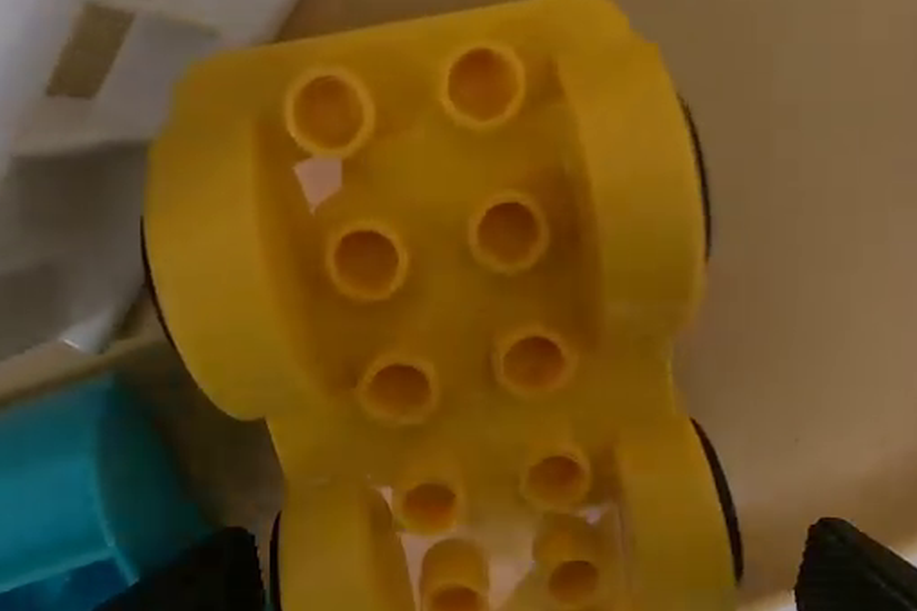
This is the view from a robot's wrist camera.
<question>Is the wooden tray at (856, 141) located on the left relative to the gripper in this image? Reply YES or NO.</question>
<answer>NO.</answer>
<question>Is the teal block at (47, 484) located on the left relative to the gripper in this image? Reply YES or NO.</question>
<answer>YES.</answer>
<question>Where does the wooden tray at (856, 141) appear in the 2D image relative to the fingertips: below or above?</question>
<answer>Above.</answer>
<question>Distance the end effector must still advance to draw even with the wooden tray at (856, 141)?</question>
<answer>34 mm.</answer>
